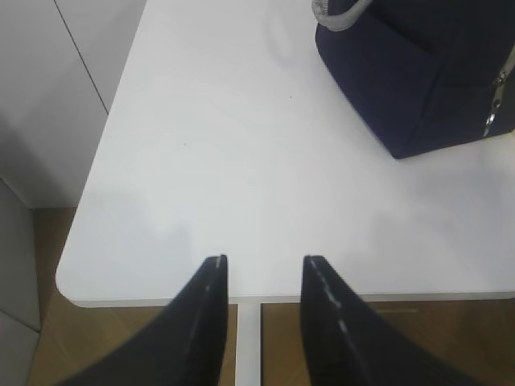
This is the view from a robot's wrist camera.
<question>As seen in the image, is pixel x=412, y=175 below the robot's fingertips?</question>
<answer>No.</answer>
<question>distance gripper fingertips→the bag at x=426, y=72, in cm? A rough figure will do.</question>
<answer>29 cm.</answer>
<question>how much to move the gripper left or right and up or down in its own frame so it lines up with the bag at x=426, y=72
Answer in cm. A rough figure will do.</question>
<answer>14 cm to the right and 4 cm up.</answer>
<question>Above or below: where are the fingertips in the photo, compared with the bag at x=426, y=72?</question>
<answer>Below.</answer>
